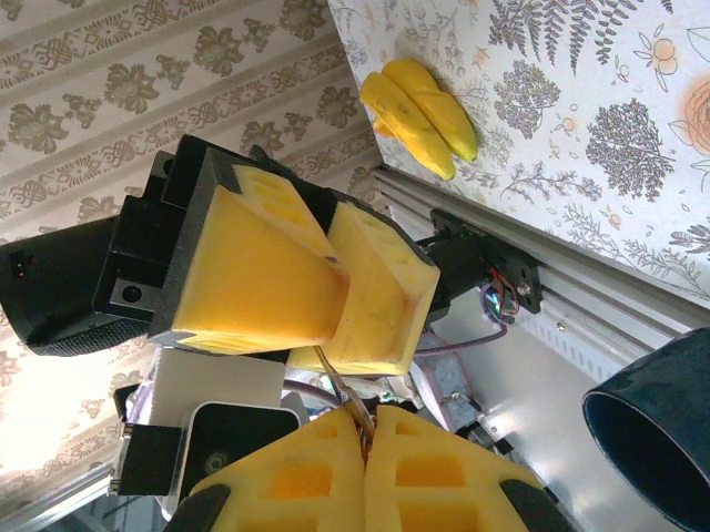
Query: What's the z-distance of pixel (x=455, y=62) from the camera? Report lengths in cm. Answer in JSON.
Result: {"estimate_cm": 37.5}
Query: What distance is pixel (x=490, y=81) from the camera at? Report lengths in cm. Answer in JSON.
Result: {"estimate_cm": 34.2}
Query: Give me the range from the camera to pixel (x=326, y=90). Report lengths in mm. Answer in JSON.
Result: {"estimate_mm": 697}
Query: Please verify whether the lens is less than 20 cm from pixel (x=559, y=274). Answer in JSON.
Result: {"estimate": false}
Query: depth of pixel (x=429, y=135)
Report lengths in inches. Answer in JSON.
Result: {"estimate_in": 15.5}
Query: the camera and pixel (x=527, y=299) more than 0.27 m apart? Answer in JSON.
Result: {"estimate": true}
